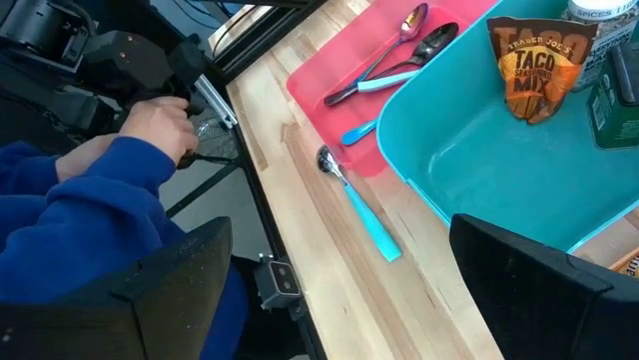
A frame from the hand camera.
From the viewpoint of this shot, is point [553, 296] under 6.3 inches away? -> Yep
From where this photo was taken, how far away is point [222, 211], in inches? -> Depth: 67.4 inches.
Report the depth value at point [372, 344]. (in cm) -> Around 34.3 centimeters.
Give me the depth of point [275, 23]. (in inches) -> About 24.8 inches.
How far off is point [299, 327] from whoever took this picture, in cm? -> Depth: 39.1 centimeters.
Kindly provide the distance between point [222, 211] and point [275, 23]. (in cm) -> Best guess: 125.7 centimeters.
